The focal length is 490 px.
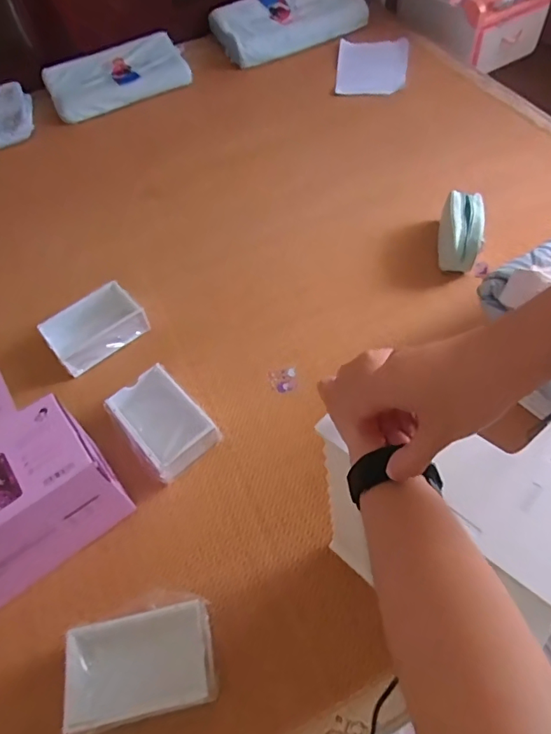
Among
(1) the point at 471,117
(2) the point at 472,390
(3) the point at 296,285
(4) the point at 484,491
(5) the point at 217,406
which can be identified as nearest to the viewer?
(2) the point at 472,390

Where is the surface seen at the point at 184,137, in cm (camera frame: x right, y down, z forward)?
(-25.7, -64.8, 136.6)

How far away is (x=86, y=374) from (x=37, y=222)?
48.3 cm

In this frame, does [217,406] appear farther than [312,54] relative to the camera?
No

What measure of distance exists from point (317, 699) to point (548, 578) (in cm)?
41.6

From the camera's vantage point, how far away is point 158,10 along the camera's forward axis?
157.3cm

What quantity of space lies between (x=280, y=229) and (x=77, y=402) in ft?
1.901

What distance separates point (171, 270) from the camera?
1.099 metres

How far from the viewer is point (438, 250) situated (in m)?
1.086

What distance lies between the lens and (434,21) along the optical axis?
153.9 centimetres

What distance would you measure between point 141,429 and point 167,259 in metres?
0.447

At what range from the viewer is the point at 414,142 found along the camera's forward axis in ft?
4.169

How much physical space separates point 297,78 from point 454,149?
0.551 meters

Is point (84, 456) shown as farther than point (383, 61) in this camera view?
No

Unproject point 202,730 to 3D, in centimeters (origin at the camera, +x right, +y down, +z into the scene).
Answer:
(-9.5, 47.6, 63.5)

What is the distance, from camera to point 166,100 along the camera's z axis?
1.492m

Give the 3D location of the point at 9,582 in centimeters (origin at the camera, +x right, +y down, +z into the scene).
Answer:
(-39.3, 32.0, 71.8)

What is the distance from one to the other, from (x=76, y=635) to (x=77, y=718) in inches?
3.72

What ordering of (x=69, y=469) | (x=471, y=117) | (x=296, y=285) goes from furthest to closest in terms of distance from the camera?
(x=471, y=117) → (x=296, y=285) → (x=69, y=469)

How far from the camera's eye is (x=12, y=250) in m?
1.185

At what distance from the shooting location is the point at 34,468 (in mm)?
656

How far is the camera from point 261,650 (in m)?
0.687
